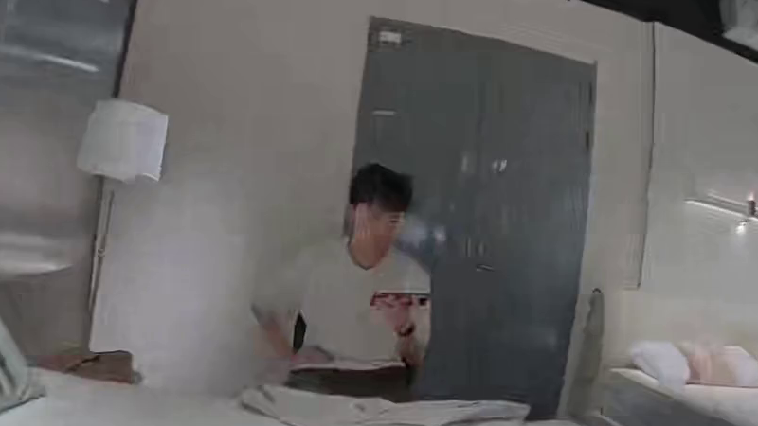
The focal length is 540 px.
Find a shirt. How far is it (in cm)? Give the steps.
Position in the image: (321, 287)
Edge pixels: (264, 287), (429, 320)
Size in pixels = sqrt((429 - 264)**2 + (320 - 287)**2) = 168 px
True size ~ 57.1 cm
Depth = focal length * true size / size in pixels = 540 * 57.1 / 168 = 183.5 cm
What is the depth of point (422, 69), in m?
2.90
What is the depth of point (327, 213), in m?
2.92
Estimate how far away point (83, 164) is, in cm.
211.0
